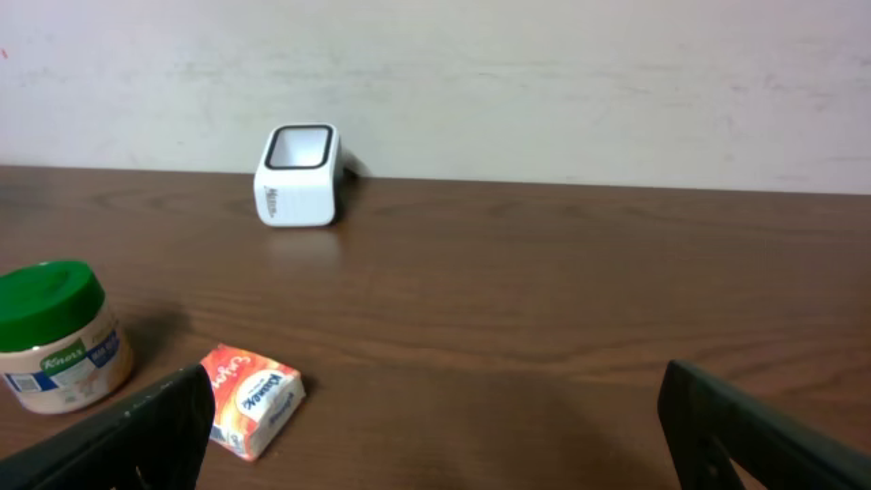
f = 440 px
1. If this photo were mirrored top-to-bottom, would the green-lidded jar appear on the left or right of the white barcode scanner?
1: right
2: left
2
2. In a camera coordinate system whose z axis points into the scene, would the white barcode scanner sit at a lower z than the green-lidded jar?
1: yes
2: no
2
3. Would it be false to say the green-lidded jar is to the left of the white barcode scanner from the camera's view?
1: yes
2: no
2
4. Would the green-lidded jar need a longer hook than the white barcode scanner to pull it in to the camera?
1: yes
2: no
2
